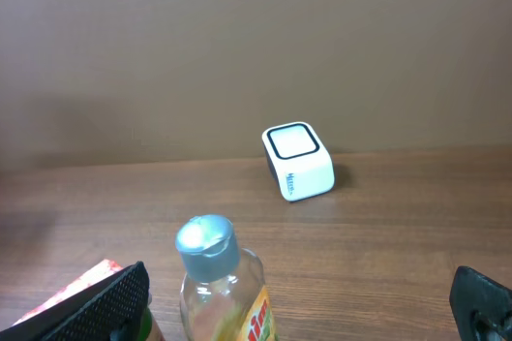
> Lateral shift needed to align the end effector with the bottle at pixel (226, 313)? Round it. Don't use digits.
Four centimetres left.
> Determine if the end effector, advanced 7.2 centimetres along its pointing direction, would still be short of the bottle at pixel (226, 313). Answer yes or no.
No.
